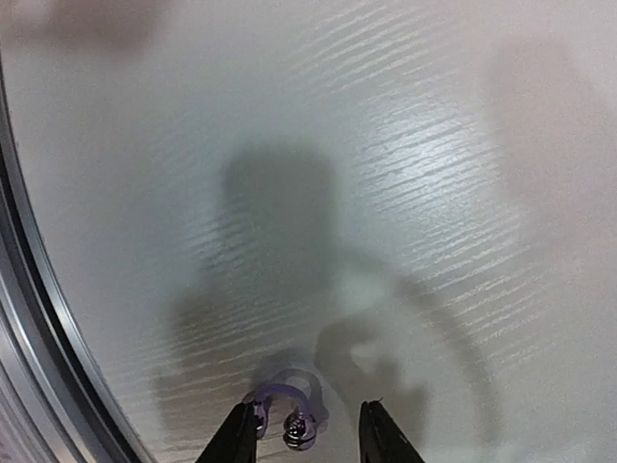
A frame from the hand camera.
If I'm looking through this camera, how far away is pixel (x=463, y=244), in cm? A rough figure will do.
11 cm

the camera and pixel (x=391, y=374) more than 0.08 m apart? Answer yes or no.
Yes

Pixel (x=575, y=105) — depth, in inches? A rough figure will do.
4 in

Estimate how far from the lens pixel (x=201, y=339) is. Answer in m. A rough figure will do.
0.13 m

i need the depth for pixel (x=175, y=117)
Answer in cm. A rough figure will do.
12 cm

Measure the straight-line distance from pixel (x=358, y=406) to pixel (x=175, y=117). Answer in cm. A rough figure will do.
12 cm

